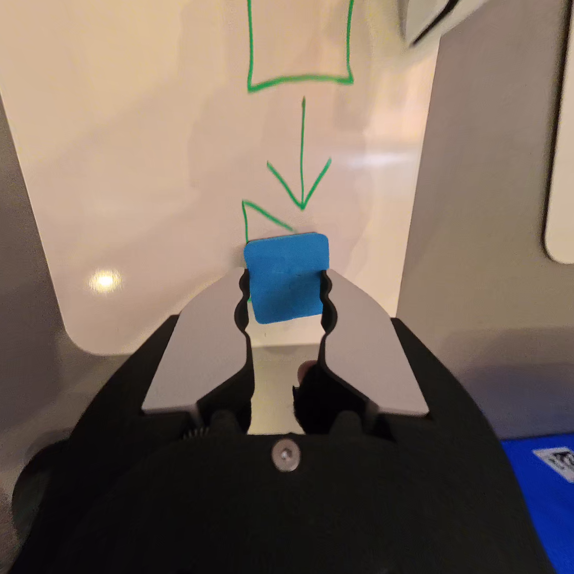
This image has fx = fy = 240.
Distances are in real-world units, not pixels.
Prompt: dist the spot at (44,236) to the spot at (128,370)? Reply in plain English.
Response: Approximately 127 mm.

Prompt: Which of these two is further from the camera: the spot at (8,530), the spot at (10,32)? Reply in plain English.
Response: I think the spot at (8,530).

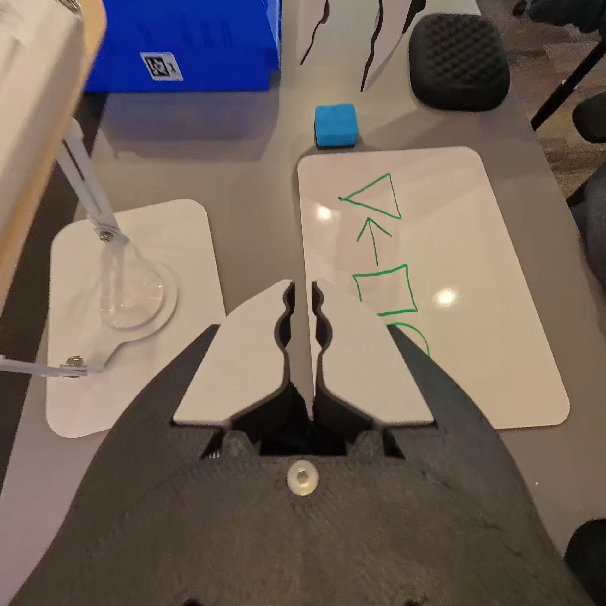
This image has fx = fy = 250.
Prompt: dist the spot at (121,178) to the spot at (203,391)? Reply in plain English.
Response: Approximately 356 mm.

Prompt: Which of these two is further from the camera: the spot at (121,178), the spot at (155,370)? Reply in plain English.
Response: I think the spot at (121,178).

